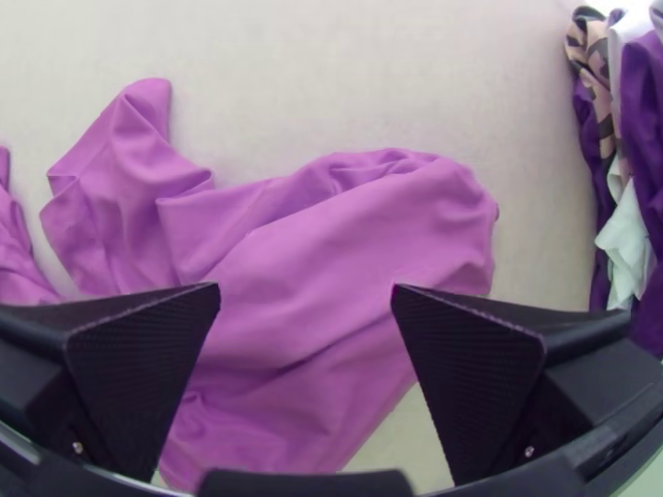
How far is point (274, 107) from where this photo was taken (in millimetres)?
160

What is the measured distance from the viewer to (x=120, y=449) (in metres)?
0.052

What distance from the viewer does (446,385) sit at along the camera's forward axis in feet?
0.268

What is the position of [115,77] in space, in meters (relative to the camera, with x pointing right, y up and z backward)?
(-0.132, 0.102, -0.139)

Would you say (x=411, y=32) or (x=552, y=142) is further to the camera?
(x=552, y=142)

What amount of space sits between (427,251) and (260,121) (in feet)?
0.369

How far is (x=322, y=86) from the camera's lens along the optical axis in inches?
6.31

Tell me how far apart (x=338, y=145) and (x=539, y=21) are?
20.8 cm

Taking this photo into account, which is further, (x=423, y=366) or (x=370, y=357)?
(x=370, y=357)

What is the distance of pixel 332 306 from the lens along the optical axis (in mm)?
146

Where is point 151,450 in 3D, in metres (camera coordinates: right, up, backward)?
(-0.049, -0.061, -0.067)

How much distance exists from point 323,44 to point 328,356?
171mm

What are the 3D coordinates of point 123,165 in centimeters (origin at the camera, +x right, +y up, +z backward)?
(-10.8, 4.1, -13.4)

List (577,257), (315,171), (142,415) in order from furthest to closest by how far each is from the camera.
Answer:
(577,257)
(315,171)
(142,415)

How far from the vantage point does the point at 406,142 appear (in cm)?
17.5

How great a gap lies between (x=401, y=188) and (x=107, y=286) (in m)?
0.166

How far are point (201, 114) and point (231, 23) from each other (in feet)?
0.194

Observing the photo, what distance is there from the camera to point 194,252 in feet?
0.461

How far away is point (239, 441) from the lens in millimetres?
174

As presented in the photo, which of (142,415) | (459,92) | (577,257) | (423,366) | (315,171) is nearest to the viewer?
(142,415)

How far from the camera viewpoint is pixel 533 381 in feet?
0.156

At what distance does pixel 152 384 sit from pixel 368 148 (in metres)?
0.155

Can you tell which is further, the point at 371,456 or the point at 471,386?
the point at 371,456
